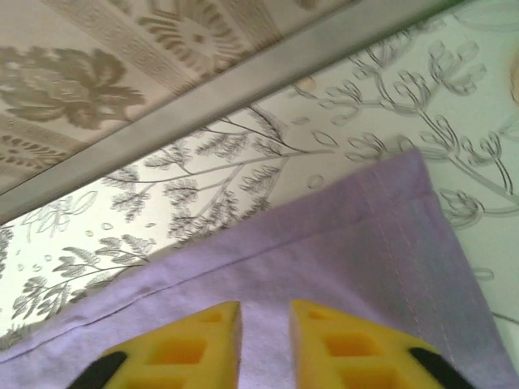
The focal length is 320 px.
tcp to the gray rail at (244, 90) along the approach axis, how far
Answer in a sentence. That'd be 85 mm.
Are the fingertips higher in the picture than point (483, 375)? Yes.
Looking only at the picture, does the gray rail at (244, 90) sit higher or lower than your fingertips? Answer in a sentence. In the picture, the gray rail at (244, 90) appears higher than the fingertips.
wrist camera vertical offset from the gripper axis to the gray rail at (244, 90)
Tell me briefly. 53 mm up in the wrist view.
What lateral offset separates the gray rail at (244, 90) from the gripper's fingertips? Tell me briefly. About 9 mm left.
